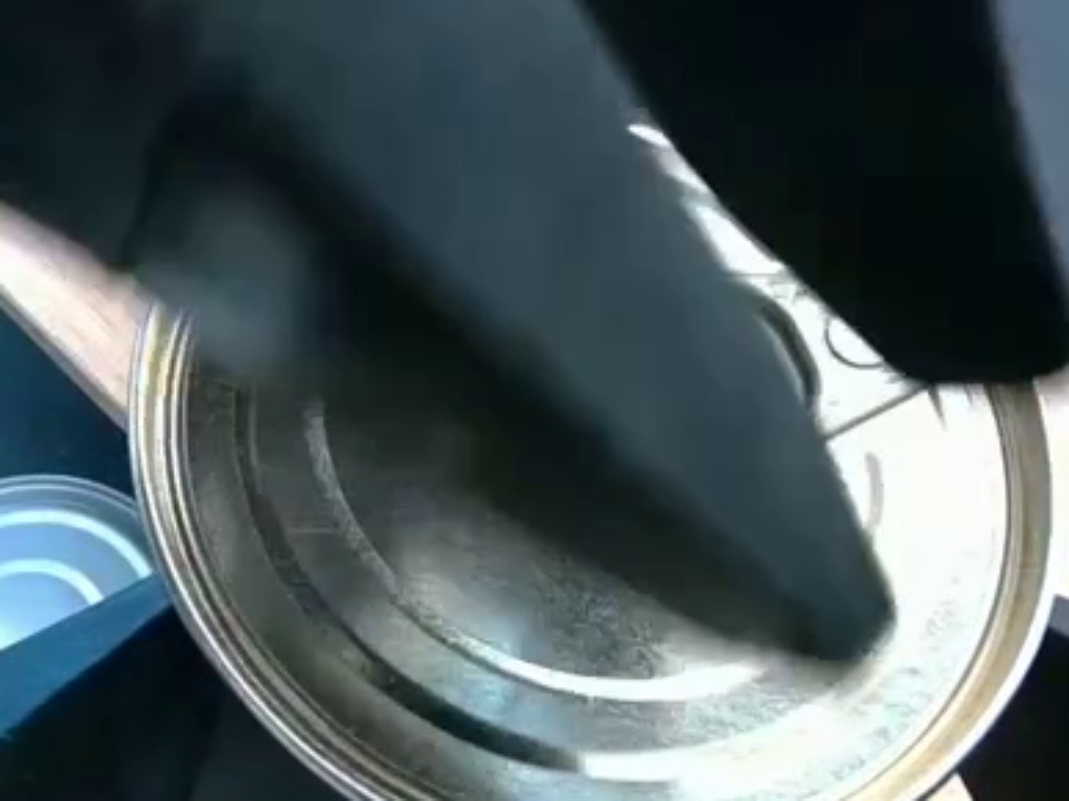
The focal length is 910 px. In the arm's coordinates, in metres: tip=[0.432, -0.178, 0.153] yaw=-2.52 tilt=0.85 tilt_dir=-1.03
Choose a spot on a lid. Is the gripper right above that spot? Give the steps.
Lid: at (20, 548)
Where the gripper would land: (599, 604)
Gap right in the picture ≈ -0.128 m
Gap up in the picture ≈ 0.052 m
Picture right, in the arm's axes = (cos(yaw), sin(yaw)) = (cos(-2.52), sin(-2.52)) = (-0.813, -0.582)
Picture up, in the arm's axes = (-sin(yaw), cos(yaw)) = (0.582, -0.813)
Move = gap right * picture right + gap up * picture up = -0.128 * (-0.813, -0.582) + 0.052 * (0.582, -0.813) = (0.134, 0.032) m
Goal = tip + move = (0.432, -0.178) + (0.134, 0.032) = (0.566, -0.146) m
Length of the move = sqrt(0.134^2 + 0.032^2) = 0.138 m
Lined up (within 0.02 m)? 0.138 >= 0.02, so no
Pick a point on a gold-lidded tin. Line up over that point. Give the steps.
Gold-lidded tin: at (609, 752)
Where the gripper would land: (599, 604)
Gap right in the picture ≈ -0.005 m
Gap up in the picture ≈ -0.021 m
Picture right, in the arm's axes = (cos(yaw), sin(yaw)) = (cos(-2.52), sin(-2.52)) = (-0.813, -0.582)
Picture up, in the arm's axes = (-sin(yaw), cos(yaw)) = (0.582, -0.813)
Move = gap right * picture right + gap up * picture up = -0.005 * (-0.813, -0.582) + (-0.021) * (0.582, -0.813) = (-0.008, 0.020) m
Goal = tip + move = (0.432, -0.178) + (-0.008, 0.020) = (0.424, -0.158) m
Length of the move = sqrt((-0.008)^2 + 0.020^2) = 0.022 m
Lined up before moving (within 0.02 m)? 0.022 >= 0.02, so no
